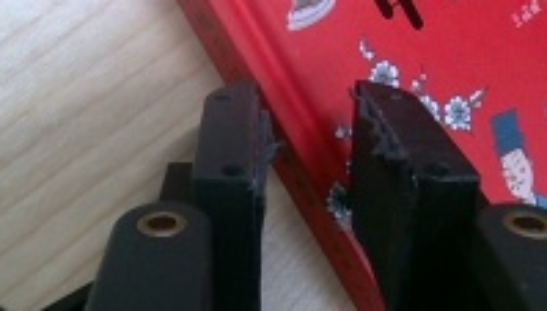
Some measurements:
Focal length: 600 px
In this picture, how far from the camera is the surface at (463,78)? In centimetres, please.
11.9 cm

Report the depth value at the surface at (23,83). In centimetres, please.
9.6 cm

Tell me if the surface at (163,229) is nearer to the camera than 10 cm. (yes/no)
yes

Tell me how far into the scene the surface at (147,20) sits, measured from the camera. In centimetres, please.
10.7 cm

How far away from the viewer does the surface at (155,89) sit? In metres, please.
0.106 m

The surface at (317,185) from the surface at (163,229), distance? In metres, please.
0.037 m

